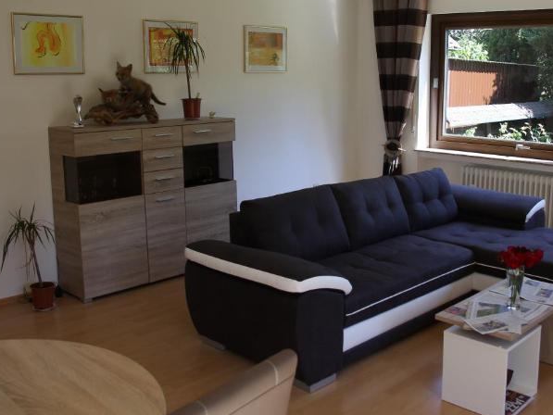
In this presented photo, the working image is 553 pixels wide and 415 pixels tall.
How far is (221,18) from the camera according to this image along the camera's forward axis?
222 inches

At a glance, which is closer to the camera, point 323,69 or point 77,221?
point 77,221

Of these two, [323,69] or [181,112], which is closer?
[181,112]

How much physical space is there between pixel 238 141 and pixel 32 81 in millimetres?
1878

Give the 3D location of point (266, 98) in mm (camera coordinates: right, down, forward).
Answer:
(-92, -1002, 6091)

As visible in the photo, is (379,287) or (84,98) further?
(84,98)

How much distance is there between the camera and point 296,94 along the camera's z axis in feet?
20.9

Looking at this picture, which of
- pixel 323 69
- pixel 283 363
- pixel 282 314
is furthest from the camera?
pixel 323 69

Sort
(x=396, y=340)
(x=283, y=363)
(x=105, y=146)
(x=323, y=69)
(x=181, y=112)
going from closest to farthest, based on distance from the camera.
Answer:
1. (x=283, y=363)
2. (x=396, y=340)
3. (x=105, y=146)
4. (x=181, y=112)
5. (x=323, y=69)

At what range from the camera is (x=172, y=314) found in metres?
4.46

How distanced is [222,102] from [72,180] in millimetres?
1645

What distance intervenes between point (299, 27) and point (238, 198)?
1747 mm

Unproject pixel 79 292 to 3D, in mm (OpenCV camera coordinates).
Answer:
(-1349, 576, 4708)

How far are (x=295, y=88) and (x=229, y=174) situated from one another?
4.55 ft

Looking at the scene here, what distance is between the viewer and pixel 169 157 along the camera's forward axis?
16.3ft

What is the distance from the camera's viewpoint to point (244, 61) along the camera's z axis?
230 inches

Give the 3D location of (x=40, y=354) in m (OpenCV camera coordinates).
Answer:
(-0.71, 0.44, 2.09)

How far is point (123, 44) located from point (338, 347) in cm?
294

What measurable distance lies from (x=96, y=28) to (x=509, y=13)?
3.58 metres

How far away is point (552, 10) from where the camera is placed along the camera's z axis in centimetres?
553

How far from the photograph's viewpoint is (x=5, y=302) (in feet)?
15.5

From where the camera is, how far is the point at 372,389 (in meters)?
3.40

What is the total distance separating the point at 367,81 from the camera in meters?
6.81
